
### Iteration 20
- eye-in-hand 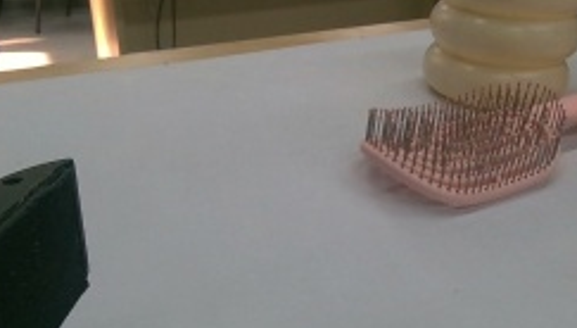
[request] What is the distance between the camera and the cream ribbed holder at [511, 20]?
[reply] about 331 millimeters
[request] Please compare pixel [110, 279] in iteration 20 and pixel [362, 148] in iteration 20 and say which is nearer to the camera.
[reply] pixel [110, 279] in iteration 20
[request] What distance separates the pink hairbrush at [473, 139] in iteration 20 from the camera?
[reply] about 275 millimeters

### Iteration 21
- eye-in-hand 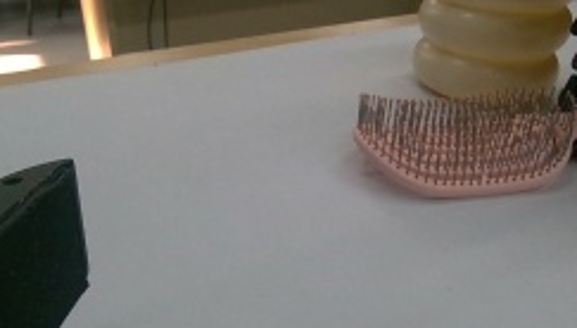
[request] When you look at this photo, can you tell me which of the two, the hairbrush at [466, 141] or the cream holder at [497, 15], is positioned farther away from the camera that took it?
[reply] the cream holder
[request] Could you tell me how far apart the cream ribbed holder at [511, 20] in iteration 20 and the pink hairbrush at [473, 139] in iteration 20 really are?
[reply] about 106 millimeters
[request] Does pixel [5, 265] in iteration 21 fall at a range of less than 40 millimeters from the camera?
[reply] no
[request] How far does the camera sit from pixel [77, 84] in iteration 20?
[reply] about 391 millimeters
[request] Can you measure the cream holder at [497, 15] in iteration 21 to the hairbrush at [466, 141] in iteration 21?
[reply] about 108 millimeters
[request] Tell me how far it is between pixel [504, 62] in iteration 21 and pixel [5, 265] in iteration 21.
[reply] about 339 millimeters
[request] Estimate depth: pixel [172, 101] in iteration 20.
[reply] about 369 millimeters
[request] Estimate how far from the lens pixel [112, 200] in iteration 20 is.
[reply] about 257 millimeters
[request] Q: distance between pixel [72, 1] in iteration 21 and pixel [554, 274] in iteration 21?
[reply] about 3587 millimeters
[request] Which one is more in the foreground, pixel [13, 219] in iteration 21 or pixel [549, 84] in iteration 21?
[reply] pixel [13, 219] in iteration 21
